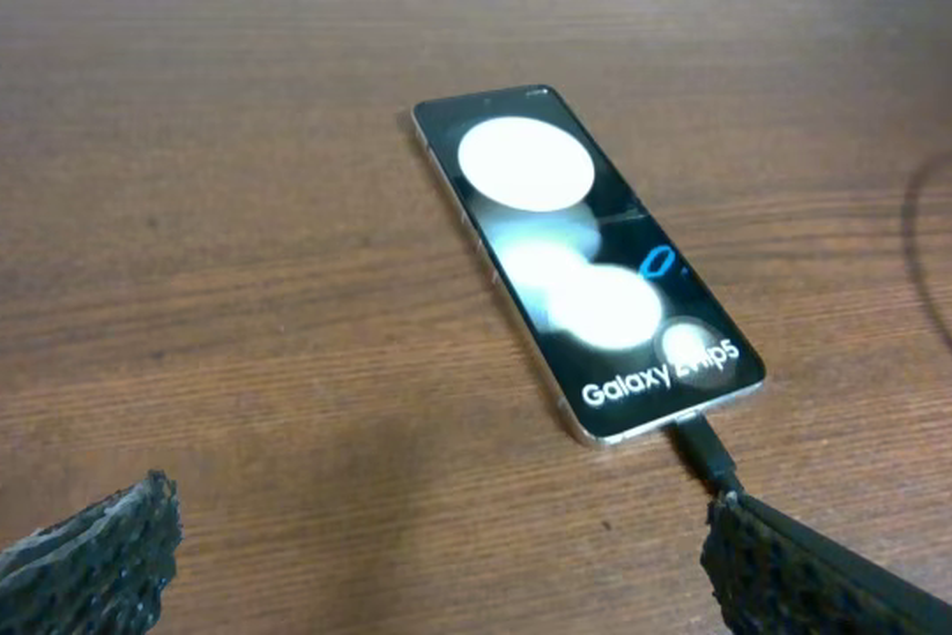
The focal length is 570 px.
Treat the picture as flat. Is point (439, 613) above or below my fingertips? below
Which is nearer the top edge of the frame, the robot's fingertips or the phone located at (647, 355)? the phone located at (647, 355)
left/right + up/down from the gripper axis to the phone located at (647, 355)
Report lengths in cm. right: 6.5 cm / down: 2.2 cm
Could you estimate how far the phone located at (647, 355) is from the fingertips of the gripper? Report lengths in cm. 11.6 cm
